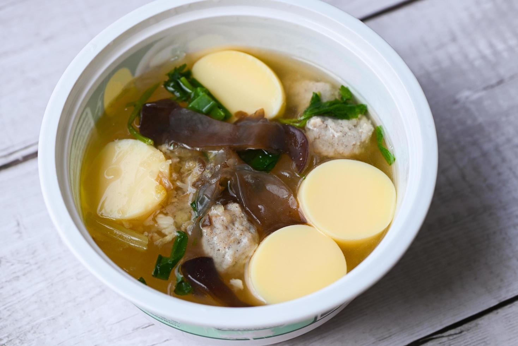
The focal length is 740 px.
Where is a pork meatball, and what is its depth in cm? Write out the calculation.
Location: (229, 237)
Edge pixels: (225, 205), (232, 271)
Span in pixels = √((232 - 225)² + (271 - 205)²) = 66 px
Real span ≈ 2.2 cm
Depth = focal length × real span / span in pixels = 740 × 2.2 / 66 = 24.7 cm
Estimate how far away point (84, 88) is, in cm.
25.3
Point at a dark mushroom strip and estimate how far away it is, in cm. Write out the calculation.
Location: (221, 131)
Edge pixels: (141, 119), (307, 147)
Span in pixels = √((307 - 141)² + (147 - 119)²) = 168 px
Real span ≈ 6.1 cm
Depth = focal length × real span / span in pixels = 740 × 6.1 / 168 = 26.9 cm
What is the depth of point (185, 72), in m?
0.285
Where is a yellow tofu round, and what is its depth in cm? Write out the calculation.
Location: (294, 264)
Edge pixels: (246, 279), (339, 249)
Span in pixels = √((339 - 246)² + (279 - 249)²) = 98 px
Real span ≈ 3.2 cm
Depth = focal length × real span / span in pixels = 740 × 3.2 / 98 = 24.2 cm
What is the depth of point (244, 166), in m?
0.263
